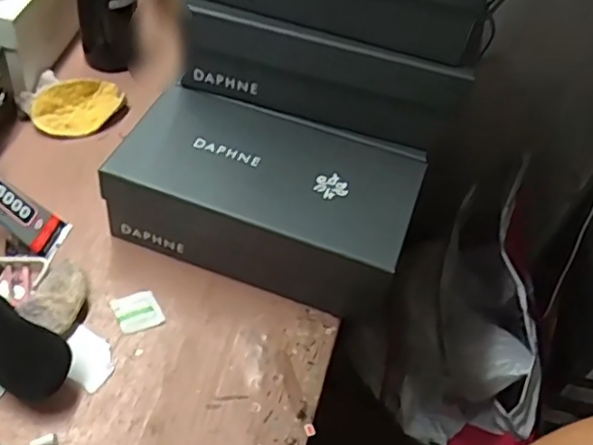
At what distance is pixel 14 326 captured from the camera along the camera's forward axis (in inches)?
20.93

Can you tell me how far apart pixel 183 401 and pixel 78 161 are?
1.045 ft

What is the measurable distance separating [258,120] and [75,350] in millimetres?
309

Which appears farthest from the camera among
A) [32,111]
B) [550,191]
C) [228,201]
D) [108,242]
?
[550,191]

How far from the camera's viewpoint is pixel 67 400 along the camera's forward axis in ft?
1.765

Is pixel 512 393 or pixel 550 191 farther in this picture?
pixel 550 191

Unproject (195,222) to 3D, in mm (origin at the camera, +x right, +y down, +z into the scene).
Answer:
(-99, 1, 611)

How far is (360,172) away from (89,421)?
14.04 inches

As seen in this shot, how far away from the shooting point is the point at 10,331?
52.9 centimetres

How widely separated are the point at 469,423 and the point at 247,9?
0.617 meters

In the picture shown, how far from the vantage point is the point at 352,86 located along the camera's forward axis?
0.646m

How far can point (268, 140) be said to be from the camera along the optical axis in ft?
2.195

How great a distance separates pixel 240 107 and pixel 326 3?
146mm

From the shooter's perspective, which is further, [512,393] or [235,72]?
[512,393]

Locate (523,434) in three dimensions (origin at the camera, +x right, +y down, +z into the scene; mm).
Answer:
(279, 262, 783)

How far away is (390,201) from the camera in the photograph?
0.621 meters

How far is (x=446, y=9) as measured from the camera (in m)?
0.589

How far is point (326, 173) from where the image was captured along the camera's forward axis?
635 mm

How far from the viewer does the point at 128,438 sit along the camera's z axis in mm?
521

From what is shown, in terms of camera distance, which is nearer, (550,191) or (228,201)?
(228,201)

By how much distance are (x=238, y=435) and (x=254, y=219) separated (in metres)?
0.196

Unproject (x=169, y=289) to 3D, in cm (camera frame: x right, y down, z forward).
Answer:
(-13.2, 7.0, 64.0)

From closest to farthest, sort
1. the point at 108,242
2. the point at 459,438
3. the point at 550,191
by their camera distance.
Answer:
the point at 108,242, the point at 459,438, the point at 550,191
